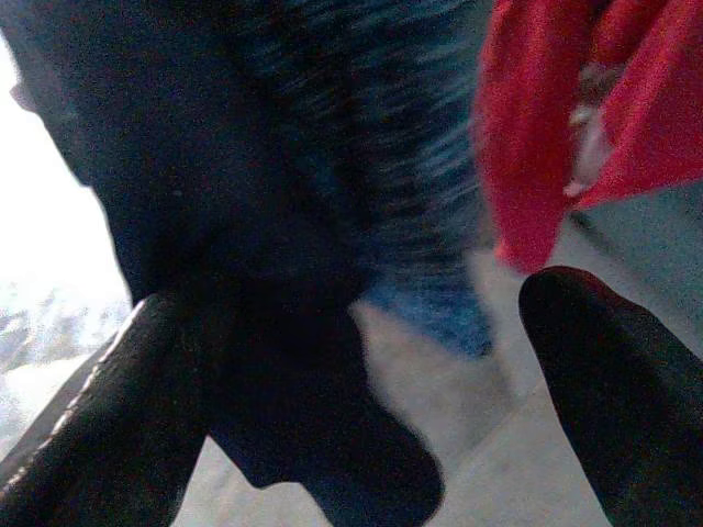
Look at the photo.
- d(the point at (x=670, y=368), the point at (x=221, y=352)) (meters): 0.076
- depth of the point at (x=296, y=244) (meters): 0.096
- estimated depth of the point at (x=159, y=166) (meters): 0.078
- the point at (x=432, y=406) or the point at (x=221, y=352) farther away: point at (x=432, y=406)
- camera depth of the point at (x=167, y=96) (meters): 0.075
